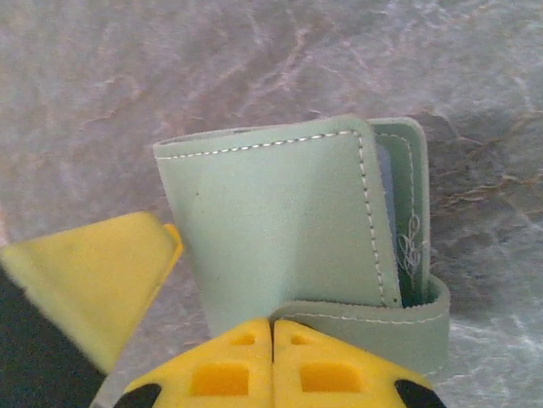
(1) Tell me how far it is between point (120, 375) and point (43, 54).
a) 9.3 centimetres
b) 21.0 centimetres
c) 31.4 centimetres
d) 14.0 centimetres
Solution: c
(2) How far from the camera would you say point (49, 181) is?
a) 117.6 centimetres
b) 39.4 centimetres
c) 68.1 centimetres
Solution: b
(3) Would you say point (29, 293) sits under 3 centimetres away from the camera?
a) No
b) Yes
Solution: a
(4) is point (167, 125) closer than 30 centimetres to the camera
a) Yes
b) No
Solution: a
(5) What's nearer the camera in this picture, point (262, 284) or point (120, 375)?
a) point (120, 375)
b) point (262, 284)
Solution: b
